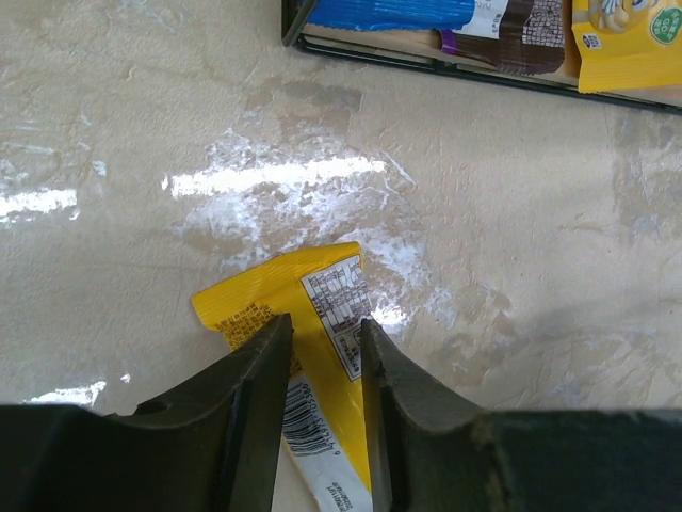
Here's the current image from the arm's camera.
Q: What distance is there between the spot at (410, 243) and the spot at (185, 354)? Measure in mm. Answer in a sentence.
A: The spot at (410, 243) and the spot at (185, 354) sit about 102 mm from each other.
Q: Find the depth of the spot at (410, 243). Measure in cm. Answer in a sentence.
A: The camera is separated from the spot at (410, 243) by 18.5 cm.
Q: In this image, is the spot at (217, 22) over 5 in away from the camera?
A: yes
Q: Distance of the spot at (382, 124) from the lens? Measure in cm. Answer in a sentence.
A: The spot at (382, 124) appears at a camera distance of 17.6 cm.
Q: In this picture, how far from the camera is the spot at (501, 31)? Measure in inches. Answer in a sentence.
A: The depth of the spot at (501, 31) is 6.6 in.
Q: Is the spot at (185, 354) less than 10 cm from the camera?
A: no
